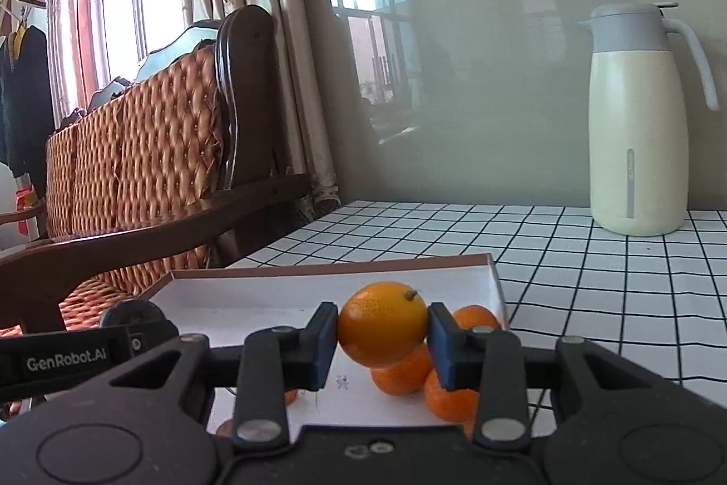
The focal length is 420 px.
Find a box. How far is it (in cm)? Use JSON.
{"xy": [227, 304], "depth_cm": 40.7}
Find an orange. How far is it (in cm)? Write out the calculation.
Position in the image: (381, 324)
Endpoints: (349, 356), (415, 290)
Size in the image = sqrt((415 - 349)**2 + (356 - 290)**2) = 93 px
True size ~ 3.1 cm
Distance from the camera = focal length * true size / size in the image = 420 * 3.1 / 93 = 14.0 cm
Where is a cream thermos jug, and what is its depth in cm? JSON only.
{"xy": [638, 133], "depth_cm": 39.6}
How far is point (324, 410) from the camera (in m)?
0.255
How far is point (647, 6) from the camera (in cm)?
35.9
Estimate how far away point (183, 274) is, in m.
0.410
